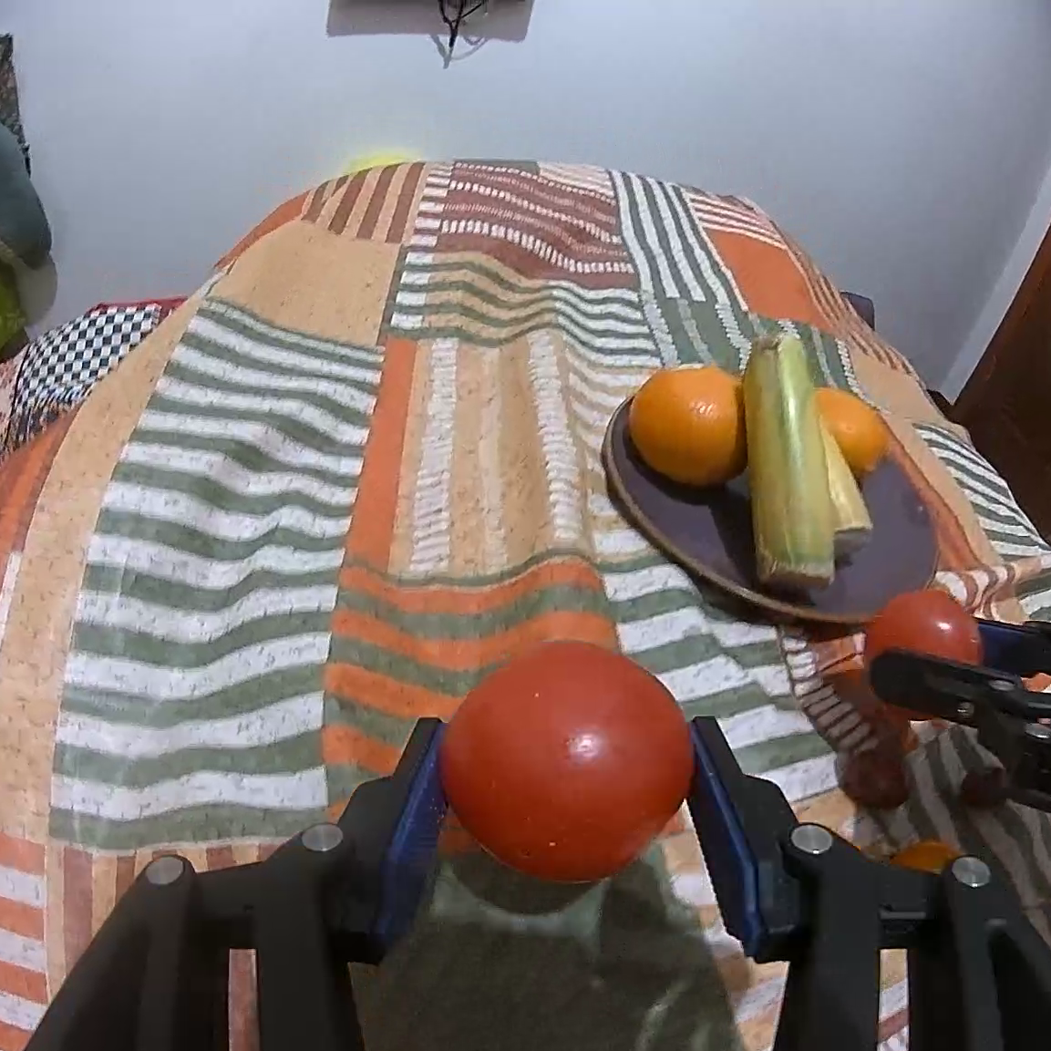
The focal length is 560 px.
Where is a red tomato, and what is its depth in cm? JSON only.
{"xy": [566, 755], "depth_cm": 9.0}
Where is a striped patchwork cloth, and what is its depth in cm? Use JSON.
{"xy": [333, 491], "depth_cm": 24.6}
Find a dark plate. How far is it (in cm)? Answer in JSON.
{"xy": [703, 529], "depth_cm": 25.3}
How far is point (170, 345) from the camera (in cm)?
22.1
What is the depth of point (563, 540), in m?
0.226
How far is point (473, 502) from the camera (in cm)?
25.5
